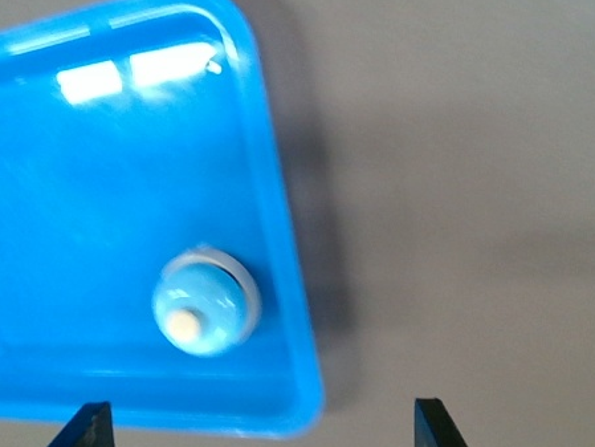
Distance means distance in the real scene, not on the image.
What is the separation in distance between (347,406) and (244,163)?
0.168m

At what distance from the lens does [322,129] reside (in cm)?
27.5

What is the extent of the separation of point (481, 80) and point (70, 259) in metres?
0.287

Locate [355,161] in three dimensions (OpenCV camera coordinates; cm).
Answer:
(3.1, -3.3, 27.6)

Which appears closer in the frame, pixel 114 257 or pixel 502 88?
pixel 502 88

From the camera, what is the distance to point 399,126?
263mm

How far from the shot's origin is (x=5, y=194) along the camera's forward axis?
355 mm

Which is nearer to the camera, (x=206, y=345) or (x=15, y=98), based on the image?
(x=206, y=345)

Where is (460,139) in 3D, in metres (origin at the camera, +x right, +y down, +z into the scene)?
(0.082, -0.042, 0.256)

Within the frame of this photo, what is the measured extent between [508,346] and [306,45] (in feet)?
0.646

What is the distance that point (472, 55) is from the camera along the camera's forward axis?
242 mm

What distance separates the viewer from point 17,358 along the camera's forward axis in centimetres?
41.1

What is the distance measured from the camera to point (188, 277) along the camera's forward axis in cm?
29.9

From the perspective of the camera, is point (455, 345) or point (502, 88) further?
point (455, 345)

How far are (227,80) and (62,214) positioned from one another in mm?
155

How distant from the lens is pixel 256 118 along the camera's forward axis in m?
0.252

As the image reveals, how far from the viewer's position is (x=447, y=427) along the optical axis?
0.128 metres

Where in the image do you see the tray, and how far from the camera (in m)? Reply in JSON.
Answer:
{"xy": [282, 234], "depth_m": 0.268}
